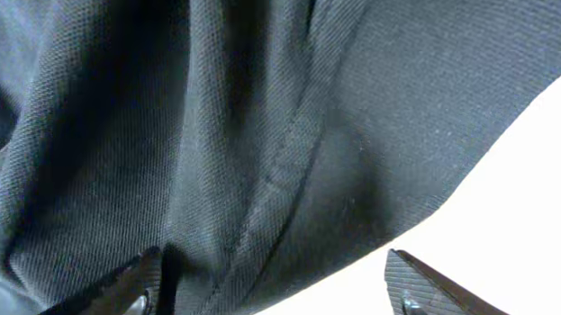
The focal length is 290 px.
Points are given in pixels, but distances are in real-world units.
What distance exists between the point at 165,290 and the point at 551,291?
0.14m

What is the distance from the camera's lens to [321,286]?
0.441 ft

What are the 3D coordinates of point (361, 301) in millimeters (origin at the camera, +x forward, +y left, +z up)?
(131, -36, -65)

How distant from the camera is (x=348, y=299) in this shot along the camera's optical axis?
0.13 meters

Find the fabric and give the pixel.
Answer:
(221, 129)

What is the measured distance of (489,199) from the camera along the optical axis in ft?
0.32

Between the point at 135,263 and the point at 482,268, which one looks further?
the point at 482,268

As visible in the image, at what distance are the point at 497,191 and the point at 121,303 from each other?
0.12 meters

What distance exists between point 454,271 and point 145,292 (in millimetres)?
109

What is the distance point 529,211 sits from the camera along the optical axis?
0.10 meters

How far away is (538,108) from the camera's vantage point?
0.09 metres

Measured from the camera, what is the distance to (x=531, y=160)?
9.0 cm

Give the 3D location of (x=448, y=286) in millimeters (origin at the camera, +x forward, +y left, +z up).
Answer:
(67, -39, -30)

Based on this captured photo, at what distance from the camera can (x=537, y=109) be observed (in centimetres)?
8.5

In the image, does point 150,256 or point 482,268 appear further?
point 482,268

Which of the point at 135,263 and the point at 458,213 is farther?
the point at 458,213

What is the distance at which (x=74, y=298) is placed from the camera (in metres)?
0.06

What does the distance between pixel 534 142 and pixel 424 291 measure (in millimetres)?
58
